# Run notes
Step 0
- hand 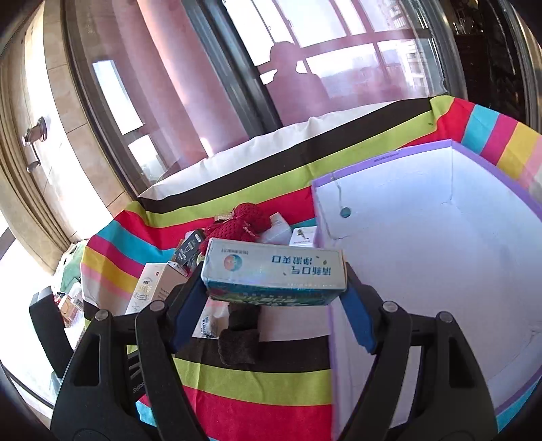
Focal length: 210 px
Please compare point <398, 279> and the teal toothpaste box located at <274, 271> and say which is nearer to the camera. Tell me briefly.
Going with the teal toothpaste box located at <274, 271>.
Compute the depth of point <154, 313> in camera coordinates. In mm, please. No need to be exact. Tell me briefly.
Close to 65 millimeters.
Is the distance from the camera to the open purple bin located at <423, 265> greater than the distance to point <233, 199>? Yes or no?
No.
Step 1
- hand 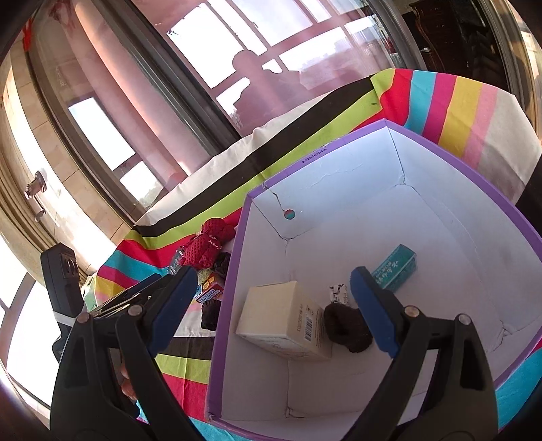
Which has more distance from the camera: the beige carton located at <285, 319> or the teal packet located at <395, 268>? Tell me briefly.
Probably the teal packet.
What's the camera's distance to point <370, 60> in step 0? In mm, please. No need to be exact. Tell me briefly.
About 408 millimeters from the camera.
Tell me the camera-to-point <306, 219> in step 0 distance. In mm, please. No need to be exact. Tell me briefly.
About 403 millimeters from the camera.
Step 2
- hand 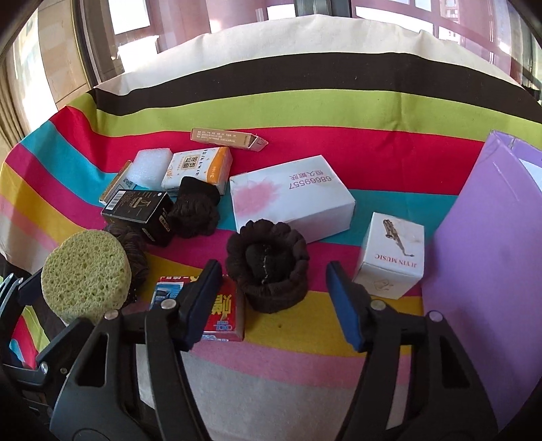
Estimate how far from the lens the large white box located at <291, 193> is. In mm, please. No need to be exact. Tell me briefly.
The camera is 153 millimeters from the large white box located at <291, 193>.
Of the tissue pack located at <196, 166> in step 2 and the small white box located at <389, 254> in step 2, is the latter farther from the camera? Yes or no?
No.
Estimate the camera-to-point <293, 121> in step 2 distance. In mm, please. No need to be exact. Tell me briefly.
Roughly 210 millimeters.
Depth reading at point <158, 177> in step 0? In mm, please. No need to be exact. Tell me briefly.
Close to 693 millimeters.
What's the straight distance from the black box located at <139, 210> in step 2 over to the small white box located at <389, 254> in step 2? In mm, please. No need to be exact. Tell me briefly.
My estimate is 195 millimeters.
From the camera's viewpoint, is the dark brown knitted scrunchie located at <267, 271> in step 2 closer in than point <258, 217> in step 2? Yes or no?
Yes.
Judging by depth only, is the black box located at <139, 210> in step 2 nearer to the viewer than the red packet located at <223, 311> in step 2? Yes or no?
No.
